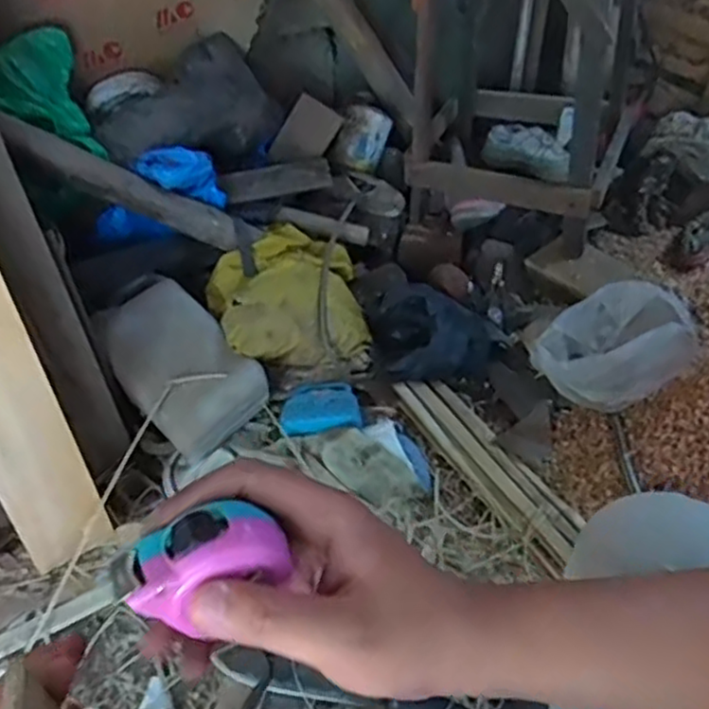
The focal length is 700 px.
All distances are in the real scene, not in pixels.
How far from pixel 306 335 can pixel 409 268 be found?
0.381 m

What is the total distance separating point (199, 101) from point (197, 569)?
1.057 m

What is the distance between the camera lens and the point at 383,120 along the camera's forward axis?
1428mm

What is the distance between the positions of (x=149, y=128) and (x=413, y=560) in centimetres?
100.2

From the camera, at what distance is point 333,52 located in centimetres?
153.9

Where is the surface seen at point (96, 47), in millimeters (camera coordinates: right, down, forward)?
(-435, -516, 1182)

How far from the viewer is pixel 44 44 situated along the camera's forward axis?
1.062m

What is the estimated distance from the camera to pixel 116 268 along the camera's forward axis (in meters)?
1.214

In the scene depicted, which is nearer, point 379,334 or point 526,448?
point 526,448

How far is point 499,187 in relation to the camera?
1.352 metres

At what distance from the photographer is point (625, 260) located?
141.4 cm

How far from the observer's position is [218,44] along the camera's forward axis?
124.5 centimetres

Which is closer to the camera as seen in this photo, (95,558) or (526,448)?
(95,558)

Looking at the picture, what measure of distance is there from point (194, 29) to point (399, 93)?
0.423 m

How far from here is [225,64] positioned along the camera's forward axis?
124.0 cm

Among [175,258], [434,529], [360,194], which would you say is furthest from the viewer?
[360,194]

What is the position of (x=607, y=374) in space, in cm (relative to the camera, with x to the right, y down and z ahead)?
(39.4, 3.1, 109.2)

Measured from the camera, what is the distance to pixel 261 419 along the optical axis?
3.825 ft

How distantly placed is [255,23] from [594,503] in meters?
0.992

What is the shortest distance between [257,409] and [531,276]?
0.643 m

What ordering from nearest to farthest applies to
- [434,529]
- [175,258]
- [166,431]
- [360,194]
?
[434,529] → [166,431] → [175,258] → [360,194]

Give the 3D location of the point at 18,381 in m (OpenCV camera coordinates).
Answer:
(-0.419, 0.033, 0.877)
